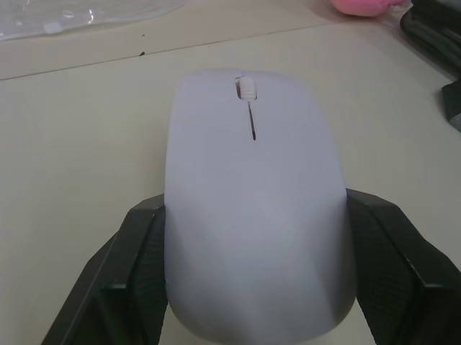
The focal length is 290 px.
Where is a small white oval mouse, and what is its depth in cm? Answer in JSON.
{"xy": [260, 272], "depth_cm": 7.4}
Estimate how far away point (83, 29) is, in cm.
25.1
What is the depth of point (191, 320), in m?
0.075
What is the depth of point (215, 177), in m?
0.087
